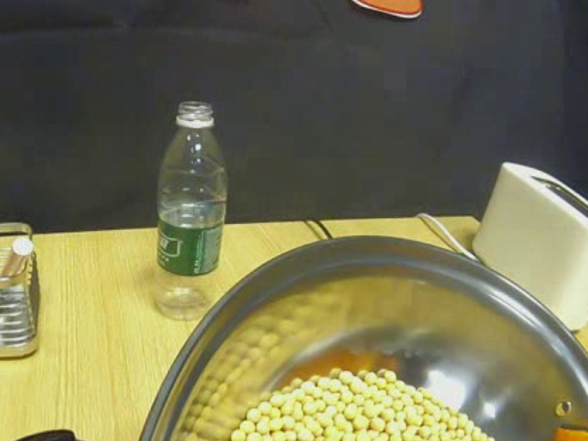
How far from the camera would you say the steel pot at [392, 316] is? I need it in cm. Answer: 23.6
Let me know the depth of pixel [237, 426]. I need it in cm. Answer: 17.9
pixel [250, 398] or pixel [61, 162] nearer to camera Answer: pixel [250, 398]
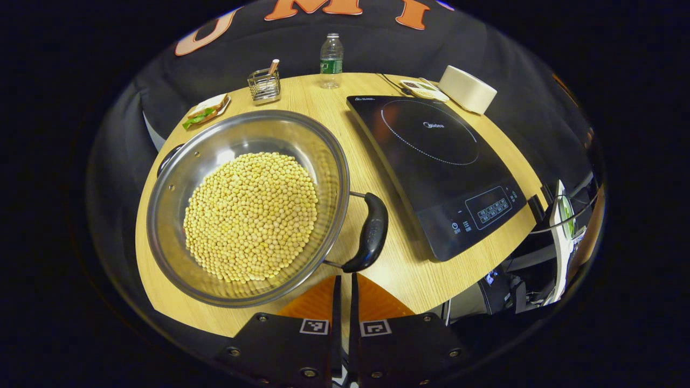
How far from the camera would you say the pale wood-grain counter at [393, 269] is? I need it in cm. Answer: 17.4
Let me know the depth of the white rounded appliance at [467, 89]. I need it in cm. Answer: 34.0
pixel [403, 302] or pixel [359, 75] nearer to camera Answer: pixel [403, 302]
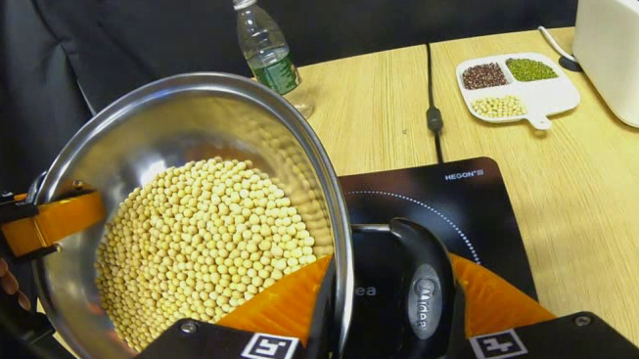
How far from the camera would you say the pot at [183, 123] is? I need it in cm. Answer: 23.2
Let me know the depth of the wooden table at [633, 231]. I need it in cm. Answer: 17.4
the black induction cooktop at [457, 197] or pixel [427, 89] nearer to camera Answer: black induction cooktop at [457, 197]
